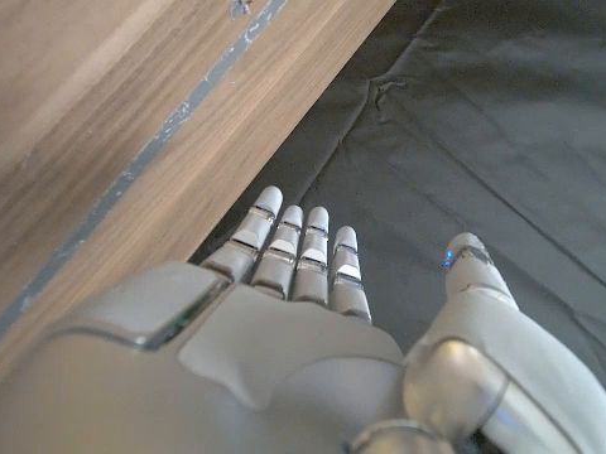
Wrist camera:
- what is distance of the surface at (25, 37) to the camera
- 13.1 centimetres
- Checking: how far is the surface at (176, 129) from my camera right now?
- 24.0 centimetres
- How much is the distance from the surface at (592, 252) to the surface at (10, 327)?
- 84.6 centimetres
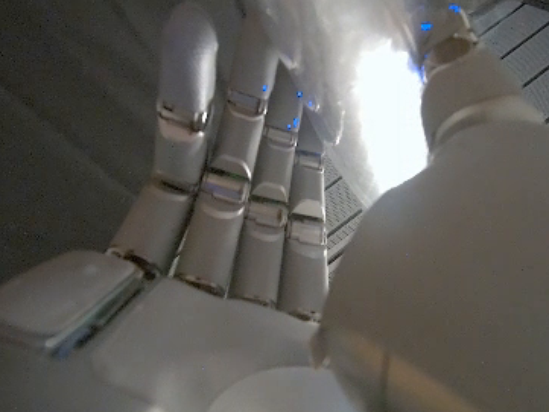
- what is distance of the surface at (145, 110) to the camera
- 61.7 centimetres
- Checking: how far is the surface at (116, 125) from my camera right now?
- 61.1 centimetres
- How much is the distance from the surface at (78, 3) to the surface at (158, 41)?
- 11.3 centimetres
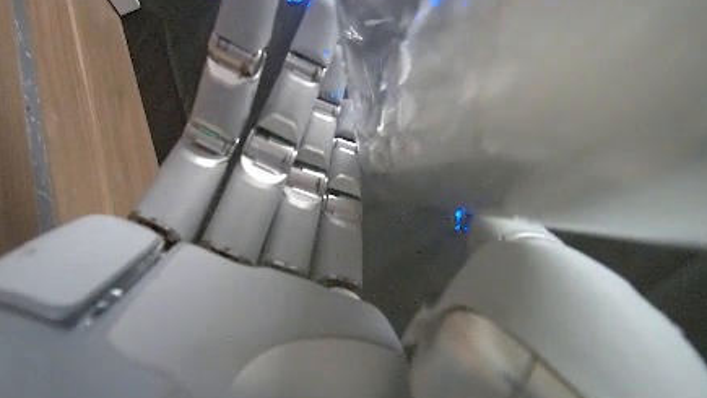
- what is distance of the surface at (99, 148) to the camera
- 42.2 centimetres
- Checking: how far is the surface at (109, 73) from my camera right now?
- 53.4 centimetres
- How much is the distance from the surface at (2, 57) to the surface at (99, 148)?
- 13.7 centimetres
